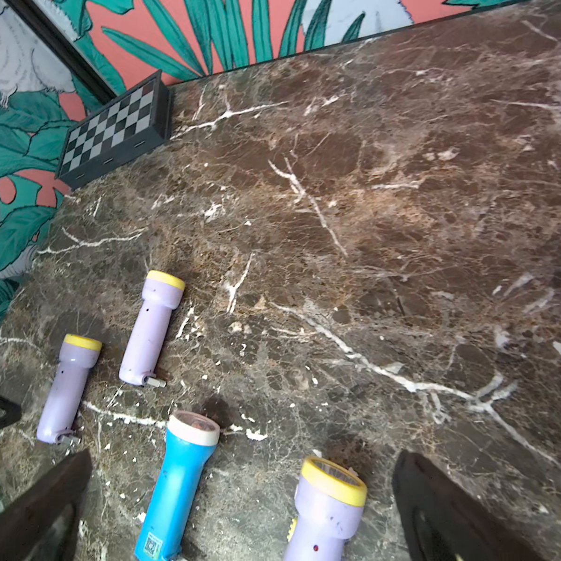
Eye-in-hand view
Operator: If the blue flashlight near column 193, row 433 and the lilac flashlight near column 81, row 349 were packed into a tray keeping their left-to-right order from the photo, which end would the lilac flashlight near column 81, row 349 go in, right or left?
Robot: left
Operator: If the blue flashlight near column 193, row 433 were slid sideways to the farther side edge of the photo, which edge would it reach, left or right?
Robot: right
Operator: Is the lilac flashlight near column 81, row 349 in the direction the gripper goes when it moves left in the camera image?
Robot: yes
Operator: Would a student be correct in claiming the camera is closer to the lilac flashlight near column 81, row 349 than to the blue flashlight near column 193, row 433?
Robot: no
